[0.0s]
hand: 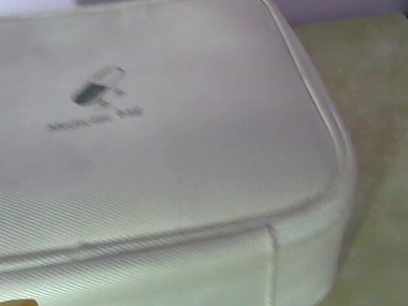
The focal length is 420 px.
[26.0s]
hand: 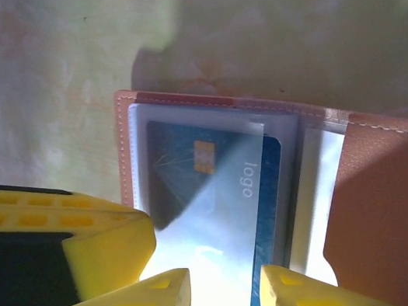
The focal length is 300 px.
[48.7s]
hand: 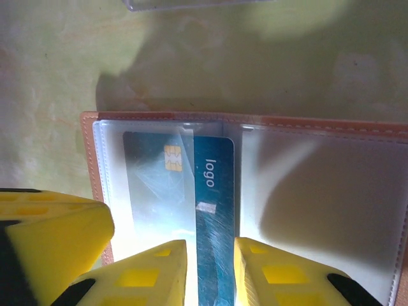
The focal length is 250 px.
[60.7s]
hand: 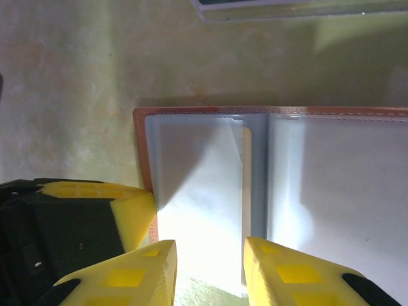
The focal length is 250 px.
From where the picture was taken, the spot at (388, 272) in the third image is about 3.5 inches away.
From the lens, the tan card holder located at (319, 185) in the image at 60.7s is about 4.0 inches away.
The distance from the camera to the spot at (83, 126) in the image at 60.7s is 7.6 inches.
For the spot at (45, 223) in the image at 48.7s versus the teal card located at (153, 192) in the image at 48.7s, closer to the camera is the spot at (45, 223) in the image at 48.7s.
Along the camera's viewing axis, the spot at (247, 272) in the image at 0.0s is 7.6 inches out.
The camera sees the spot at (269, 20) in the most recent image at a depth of 4.3 inches.
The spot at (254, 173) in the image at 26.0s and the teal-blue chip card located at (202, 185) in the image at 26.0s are 0.8 inches apart.
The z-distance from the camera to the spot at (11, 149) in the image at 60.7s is 10.3 inches.
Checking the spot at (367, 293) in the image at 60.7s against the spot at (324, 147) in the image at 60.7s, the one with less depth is the spot at (367, 293) in the image at 60.7s.
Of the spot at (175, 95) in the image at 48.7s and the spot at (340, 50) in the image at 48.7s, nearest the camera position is the spot at (340, 50) in the image at 48.7s.
